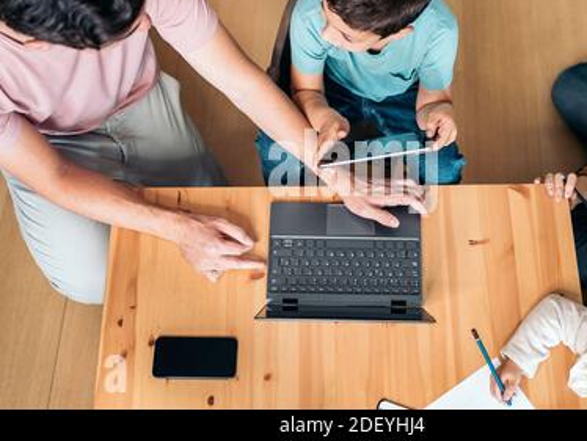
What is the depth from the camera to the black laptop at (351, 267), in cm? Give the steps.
Edges: (267, 260), (422, 260)
Real span across the view ≈ 23.2 cm
Span in the image = 422 − 267 = 155 px
Focal length ≈ 660 px
Distance = focal length × real span / span in the image = 660 × 23.2 / 155 = 98.8 cm
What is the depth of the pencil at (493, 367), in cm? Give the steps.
Edges: (472, 328), (510, 405)
Real span across the view ≈ 12.6 cm
Span in the image = √((510 − 472)² + (405 − 328)²) = 86 px
Distance = focal length × real span / span in the image = 660 × 12.6 / 86 = 96.7 cm
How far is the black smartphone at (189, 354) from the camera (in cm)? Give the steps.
Edges: (152, 357), (237, 357)
Real span across the view ≈ 12.3 cm
Span in the image = 237 − 152 = 85 px
Distance = focal length × real span / span in the image = 660 × 12.3 / 85 = 95.5 cm
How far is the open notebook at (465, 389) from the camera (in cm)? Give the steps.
Edges: (376, 406), (534, 406)
Real span across the view ≈ 22.8 cm
Span in the image = 534 − 376 = 158 px
Distance = focal length × real span / span in the image = 660 × 22.8 / 158 = 95.2 cm
